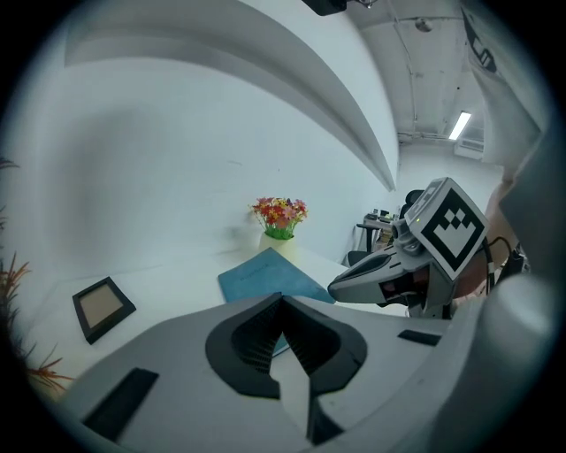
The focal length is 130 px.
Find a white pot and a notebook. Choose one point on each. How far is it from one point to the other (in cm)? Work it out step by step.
White pot: at (284, 248), depth ≈ 35.6 cm
Notebook: at (266, 274), depth ≈ 26.0 cm
Offset in the image plane ≈ 5.3 cm
Depth offset = 35.6 - 26.0 = 9.6 cm
Distance = √(offset in the image plane² + depth offset²) = √(5.3² + 9.6²) = 11.0 cm
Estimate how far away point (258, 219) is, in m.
0.450
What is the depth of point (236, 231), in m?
0.407
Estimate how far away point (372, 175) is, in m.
1.334
